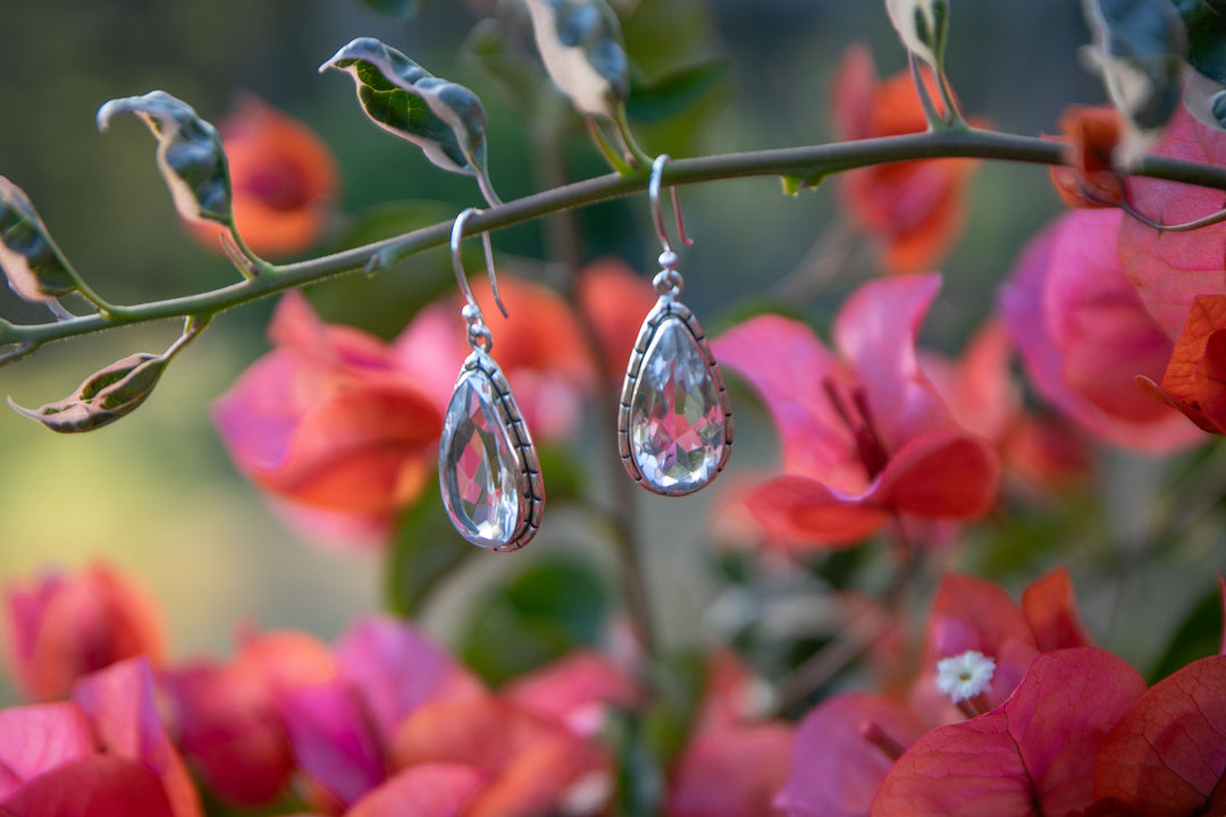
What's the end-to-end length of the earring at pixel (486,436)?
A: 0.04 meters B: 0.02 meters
A: 0.04 meters
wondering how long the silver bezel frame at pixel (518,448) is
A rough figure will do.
0.02 meters.
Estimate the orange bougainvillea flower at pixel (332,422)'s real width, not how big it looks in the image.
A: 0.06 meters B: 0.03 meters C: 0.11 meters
B: 0.03 meters
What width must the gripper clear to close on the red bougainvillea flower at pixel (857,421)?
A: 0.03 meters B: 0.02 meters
A: 0.03 meters
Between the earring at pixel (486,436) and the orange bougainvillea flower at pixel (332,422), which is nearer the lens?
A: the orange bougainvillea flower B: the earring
B: the earring
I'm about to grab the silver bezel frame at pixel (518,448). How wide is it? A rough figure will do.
0.01 meters.
